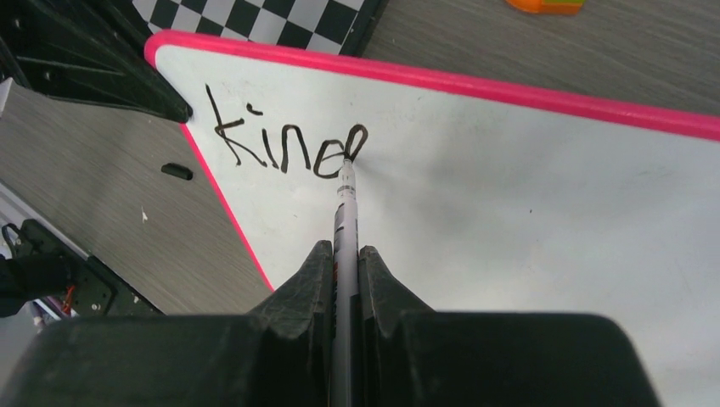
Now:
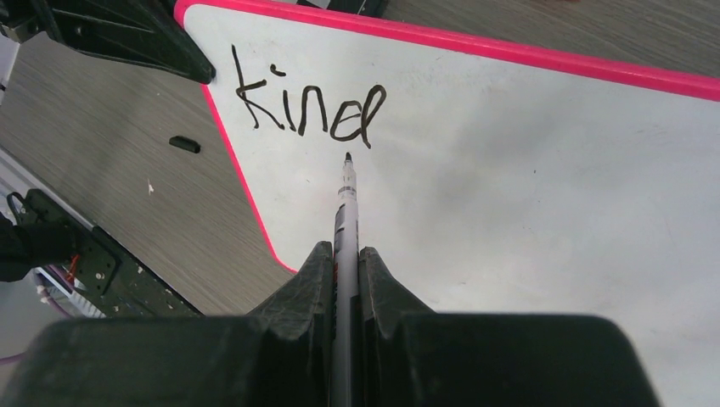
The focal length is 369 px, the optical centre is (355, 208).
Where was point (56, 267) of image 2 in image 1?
[53, 298]
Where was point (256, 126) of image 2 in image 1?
[239, 163]
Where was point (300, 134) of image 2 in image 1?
[284, 171]
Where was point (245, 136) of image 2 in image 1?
[229, 173]
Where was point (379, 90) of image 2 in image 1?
[360, 129]
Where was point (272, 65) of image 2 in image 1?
[249, 104]
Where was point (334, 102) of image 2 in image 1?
[315, 140]
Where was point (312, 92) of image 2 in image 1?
[291, 131]
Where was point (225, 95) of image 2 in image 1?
[204, 133]
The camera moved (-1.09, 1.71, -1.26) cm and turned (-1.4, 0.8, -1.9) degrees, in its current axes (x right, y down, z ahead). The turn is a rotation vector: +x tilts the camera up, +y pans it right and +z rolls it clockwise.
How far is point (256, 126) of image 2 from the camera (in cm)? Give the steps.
Same point in image 1: (239, 163)
Lens distortion: small
Without the rotation = (239, 163) rotated by (1.4, -0.8, 1.9) degrees = (235, 150)
Shift in y = 150 − 126 = 24 px
Pixels from centre = 150 − 208 = -58 px
Depth = (focal length × move down − pixels from centre × move ahead) / shift = (369 × 1.71 − (-58) × (-1.26)) / 24 = (630.99 − 73.08) / 24 = 557.91 / 24 = 23.2 cm
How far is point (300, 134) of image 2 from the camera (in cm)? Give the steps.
Same point in image 1: (284, 171)
Lens distortion: small
Without the rotation = (284, 171) rotated by (1.4, -0.8, 1.9) degrees = (280, 159)
Shift in y = 159 − 134 = 25 px
Pixels from centre = 159 − 208 = -49 px
Depth = (focal length × move down − pixels from centre × move ahead) / shift = (369 × 1.71 − (-49) × (-1.26)) / 25 = (630.99 − 61.74) / 25 = 569.25 / 25 = 22.8 cm
